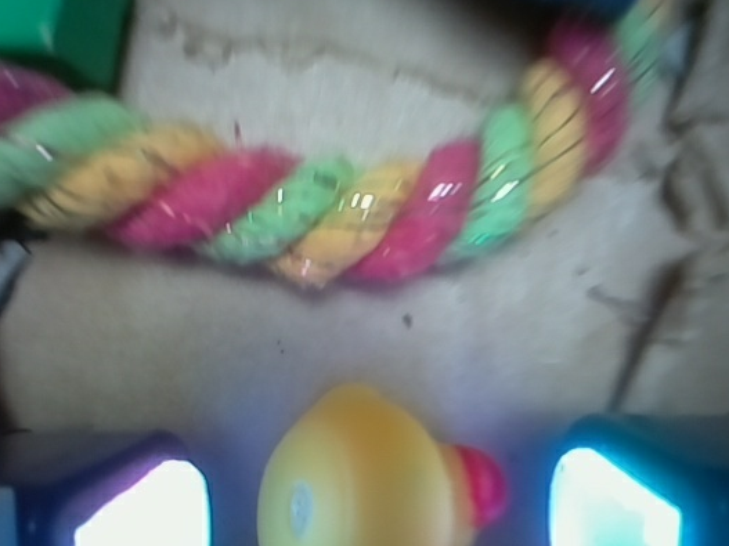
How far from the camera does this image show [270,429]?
7.2 centimetres

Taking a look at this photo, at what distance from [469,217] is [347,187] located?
0.017 metres

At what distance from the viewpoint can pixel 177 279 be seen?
2.87 inches

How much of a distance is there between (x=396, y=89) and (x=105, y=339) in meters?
0.063

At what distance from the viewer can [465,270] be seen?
0.077m

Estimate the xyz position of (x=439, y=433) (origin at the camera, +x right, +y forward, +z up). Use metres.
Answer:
(0.012, 0.075, -0.027)

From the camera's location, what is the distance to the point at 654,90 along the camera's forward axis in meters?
0.079

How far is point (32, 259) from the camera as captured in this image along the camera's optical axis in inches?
2.78

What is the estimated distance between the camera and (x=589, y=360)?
0.252 feet

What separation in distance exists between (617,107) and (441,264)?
0.113ft

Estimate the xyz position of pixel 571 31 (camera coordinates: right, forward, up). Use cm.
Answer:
(3.1, 6.7, 3.6)

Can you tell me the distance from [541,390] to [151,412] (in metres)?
0.065

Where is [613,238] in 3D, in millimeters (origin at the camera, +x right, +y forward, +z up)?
(43, 78, 6)

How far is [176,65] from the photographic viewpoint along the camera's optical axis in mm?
75

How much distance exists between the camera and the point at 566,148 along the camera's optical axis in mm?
64

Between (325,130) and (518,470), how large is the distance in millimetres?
66

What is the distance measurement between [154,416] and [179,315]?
17mm

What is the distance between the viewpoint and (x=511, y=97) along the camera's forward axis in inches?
3.15
